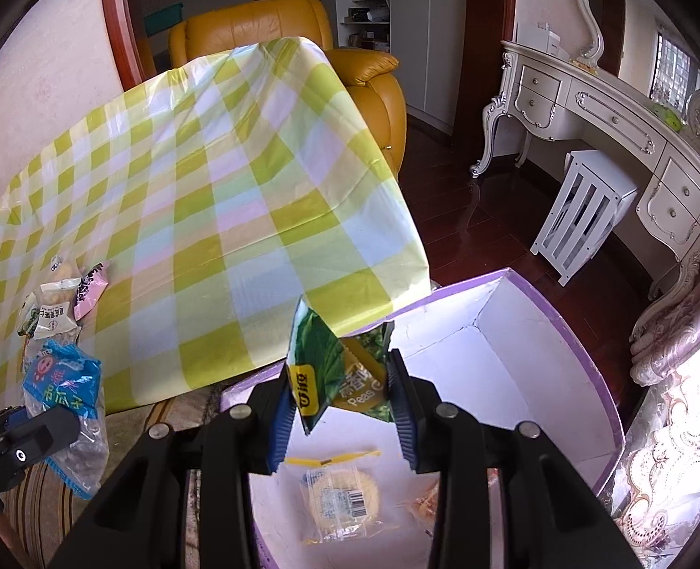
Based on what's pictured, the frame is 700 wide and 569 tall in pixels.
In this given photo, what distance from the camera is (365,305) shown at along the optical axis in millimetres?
214

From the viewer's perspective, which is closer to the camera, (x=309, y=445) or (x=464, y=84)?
(x=309, y=445)

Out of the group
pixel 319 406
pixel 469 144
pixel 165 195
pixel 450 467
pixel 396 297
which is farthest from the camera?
pixel 469 144

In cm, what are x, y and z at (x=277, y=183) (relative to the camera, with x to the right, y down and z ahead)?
(-8.4, -11.7, 30.5)

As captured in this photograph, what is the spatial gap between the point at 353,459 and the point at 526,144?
186.4 cm

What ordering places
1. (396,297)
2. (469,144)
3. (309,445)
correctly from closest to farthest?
(396,297) < (309,445) < (469,144)

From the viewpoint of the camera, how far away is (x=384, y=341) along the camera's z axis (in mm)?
116

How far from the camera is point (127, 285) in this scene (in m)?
0.236

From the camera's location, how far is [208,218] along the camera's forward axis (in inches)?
11.26

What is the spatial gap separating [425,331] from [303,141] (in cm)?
25.4

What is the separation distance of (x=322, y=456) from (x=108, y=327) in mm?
261

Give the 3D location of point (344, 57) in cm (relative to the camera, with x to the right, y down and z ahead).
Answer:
(-1.8, -95.8, 90.3)

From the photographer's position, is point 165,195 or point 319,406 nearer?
point 319,406

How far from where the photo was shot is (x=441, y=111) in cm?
162.4

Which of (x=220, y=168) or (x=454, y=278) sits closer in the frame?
(x=220, y=168)

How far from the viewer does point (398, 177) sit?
1380mm

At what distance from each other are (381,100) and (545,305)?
0.985m

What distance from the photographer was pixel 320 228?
263 millimetres

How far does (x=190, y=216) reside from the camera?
0.291m

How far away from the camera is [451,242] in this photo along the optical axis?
1.101 m

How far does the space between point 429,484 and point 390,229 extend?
265 millimetres

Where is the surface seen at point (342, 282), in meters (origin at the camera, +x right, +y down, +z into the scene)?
(-0.006, -0.002, 0.227)

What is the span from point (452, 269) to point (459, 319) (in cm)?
75.5
